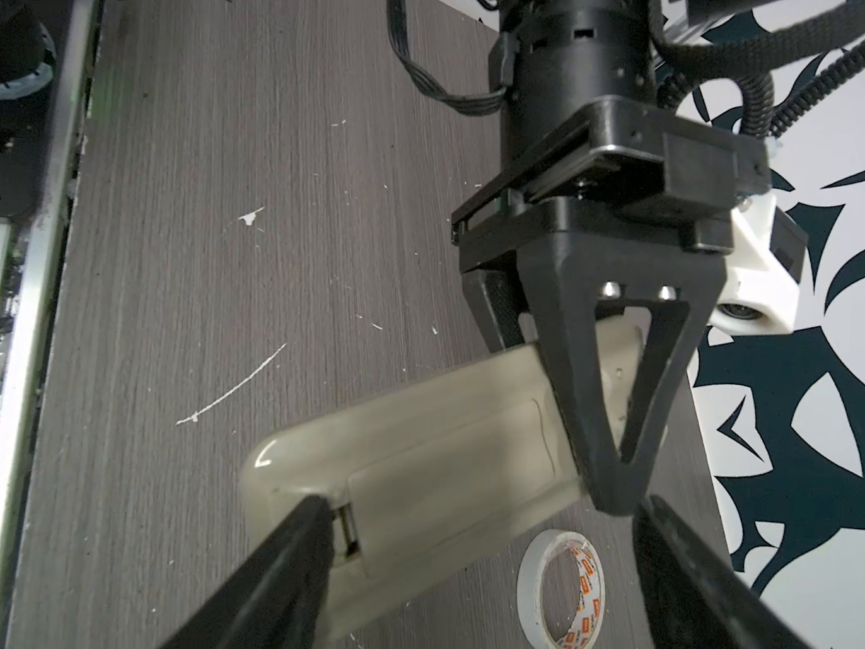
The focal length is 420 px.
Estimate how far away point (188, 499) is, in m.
0.264
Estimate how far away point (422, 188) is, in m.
0.445
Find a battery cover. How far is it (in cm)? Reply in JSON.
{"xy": [463, 483], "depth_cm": 11.2}
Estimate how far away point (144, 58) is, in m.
0.321
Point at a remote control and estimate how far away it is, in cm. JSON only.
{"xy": [431, 455], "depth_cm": 11.0}
